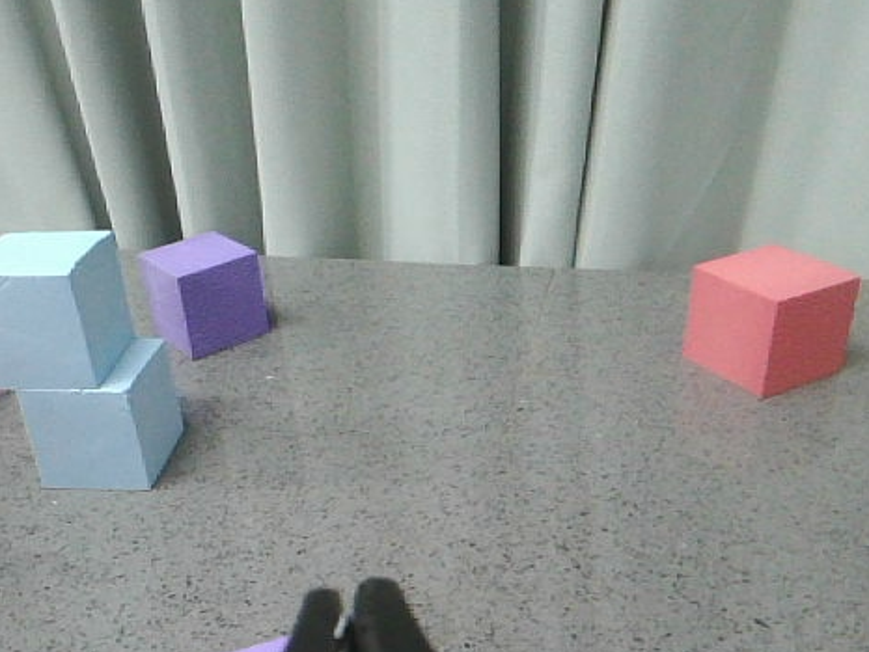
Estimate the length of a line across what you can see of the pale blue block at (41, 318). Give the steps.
Actual size ≈ 8.0 cm
Edge pixels: (38, 234), (45, 388)
Size in pixels = √((45 − 38)² + (388 − 234)²) = 154 px
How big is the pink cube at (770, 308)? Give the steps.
Actual size ≈ 9.0 cm
Edge pixels: (754, 394), (782, 248)
Size in pixels = √((782 − 754)² + (394 − 248)²) = 149 px
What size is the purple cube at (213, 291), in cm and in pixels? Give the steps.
Actual size ≈ 8.0 cm
Edge pixels: (151, 311), (261, 276)
Size in pixels = √((261 − 151)² + (311 − 276)²) = 115 px
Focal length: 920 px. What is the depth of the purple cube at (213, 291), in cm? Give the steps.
Depth = focal length × actual size ÷ size in pixels = 920 × 8.0 ÷ 115 = 64.0 cm
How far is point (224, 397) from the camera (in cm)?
56.3
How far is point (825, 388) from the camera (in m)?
0.518
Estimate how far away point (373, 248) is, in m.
0.766
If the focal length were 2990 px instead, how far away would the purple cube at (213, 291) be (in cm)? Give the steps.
Depth = focal length × actual size ÷ size in pixels = 2990 × 8.0 ÷ 115 = 208.0 cm
